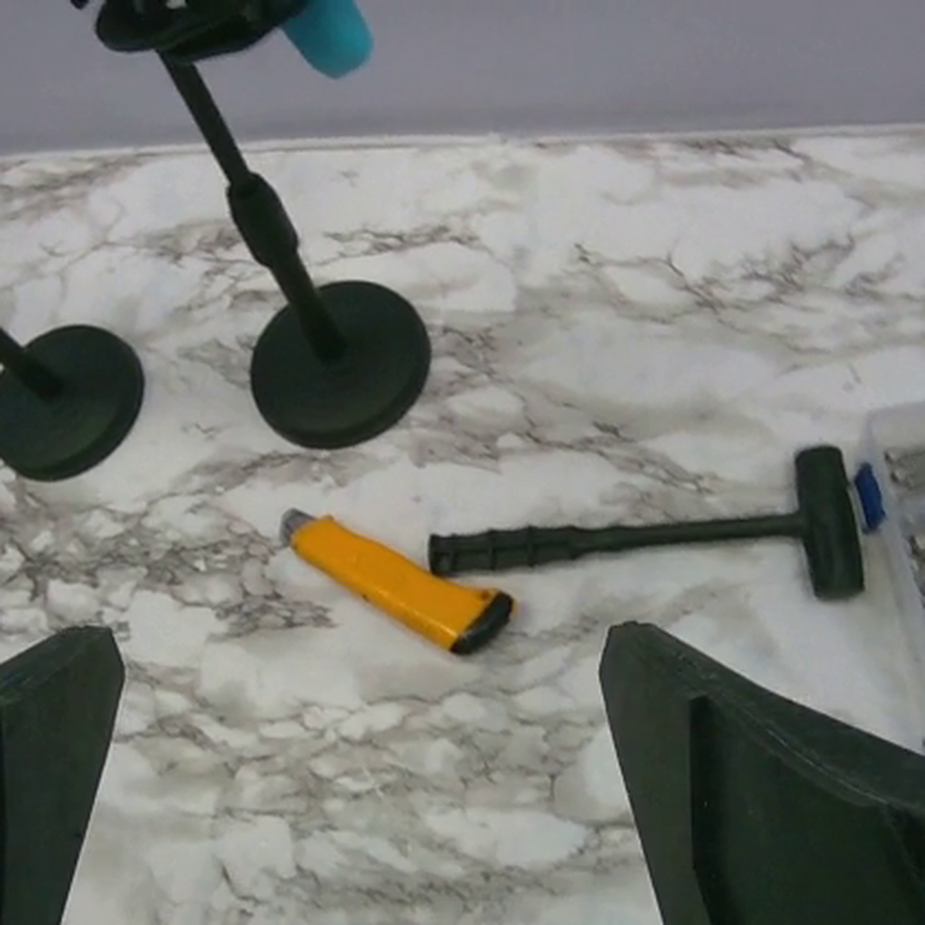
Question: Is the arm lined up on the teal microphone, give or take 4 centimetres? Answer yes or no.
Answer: yes

